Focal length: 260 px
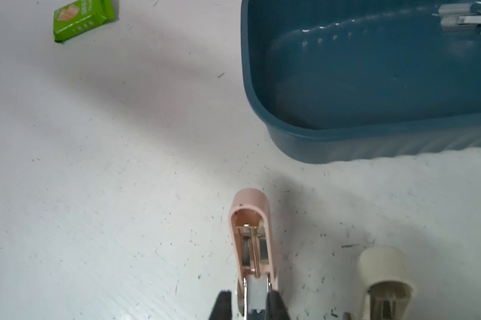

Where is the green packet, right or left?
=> Left
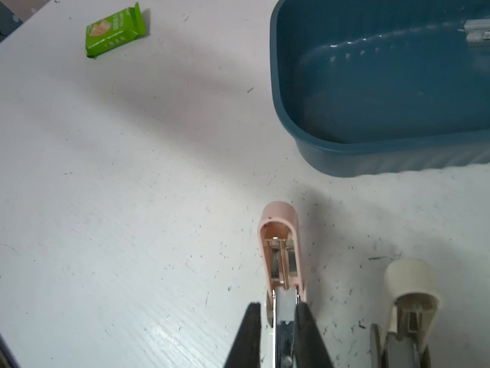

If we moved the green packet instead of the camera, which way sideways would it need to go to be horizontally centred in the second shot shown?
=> Right
